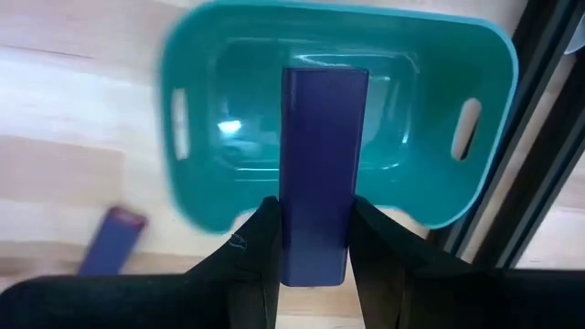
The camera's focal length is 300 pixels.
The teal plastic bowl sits 172 mm from the camera.
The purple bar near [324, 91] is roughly 24 mm across.
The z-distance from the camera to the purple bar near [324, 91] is 85 mm.
